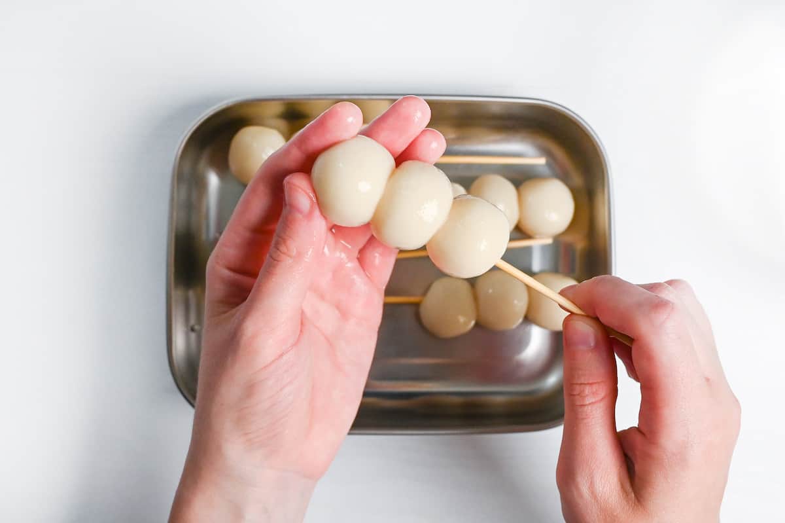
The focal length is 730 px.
Operator: What is the depth value of the stainless steel tray? No need to be exact.
Robot: 0.37 m.
Operator: how far is the stainless steel tray at pixel (403, 346) from the glossy dumpling at pixel (352, 180) in real life
No need to be exact.
Robot: Straight line: 0.14 m.
Operator: Estimate the distance between the camera and the glossy dumpling at pixel (352, 180). No need to be exact.
Robot: About 0.25 m from the camera.
